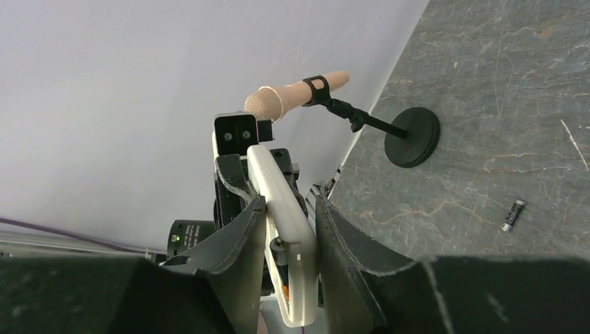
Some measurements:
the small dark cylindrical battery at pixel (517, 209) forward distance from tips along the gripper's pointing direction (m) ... 0.115
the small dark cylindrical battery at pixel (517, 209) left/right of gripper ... right
